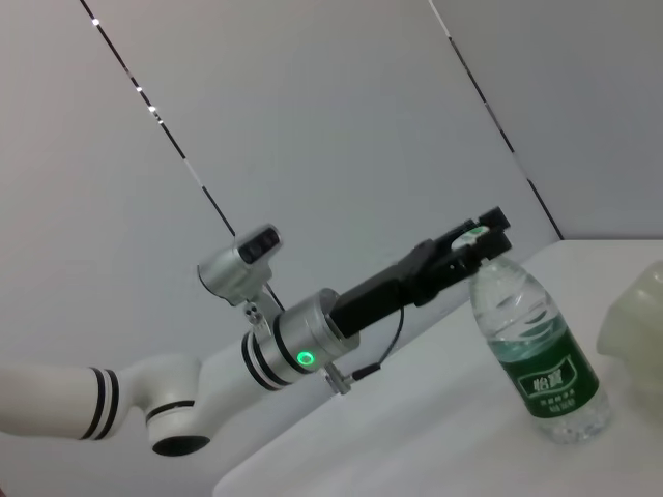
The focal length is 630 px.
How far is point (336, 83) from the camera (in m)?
0.85
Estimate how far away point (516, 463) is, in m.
0.51
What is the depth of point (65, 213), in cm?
78.3
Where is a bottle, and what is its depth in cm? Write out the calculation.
Location: (534, 352)
Edge pixels: (486, 263), (588, 438)
Size in pixels = √((588 − 486)² + (438 − 263)²) = 203 px
Actual size ≈ 15.4 cm
Depth = focal length × actual size / size in pixels = 630 × 15.4 / 203 = 47.8 cm
